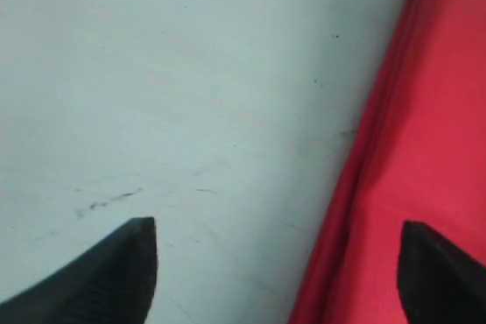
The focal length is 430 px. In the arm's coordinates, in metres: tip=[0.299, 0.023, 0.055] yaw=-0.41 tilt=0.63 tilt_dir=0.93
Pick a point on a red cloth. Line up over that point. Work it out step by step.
Red cloth: at (472, 119)
Going straight down, the gripper lands at: (252, 248)
Gap right in the image ~ 0.106 m
Gap up in the image ~ 0.062 m
Image right, in the arm's axes = (cos(yaw), sin(yaw)) = (cos(-0.41), sin(-0.41)) = (0.917, -0.399)
Image up, in the arm's axes = (-sin(yaw), cos(yaw)) = (0.399, 0.917)
Move = gap right * image right + gap up * image up = 0.106 * (0.917, -0.399) + 0.062 * (0.399, 0.917) = (0.122, 0.015) m
Target = tip + move = (0.299, 0.023) + (0.122, 0.015) = (0.421, 0.038) m
Distance to move = sqrt(0.122**2 + 0.015**2) = 0.123 m
Lined up before moving (within 0.02 m)? 0.123 >= 0.02, so no
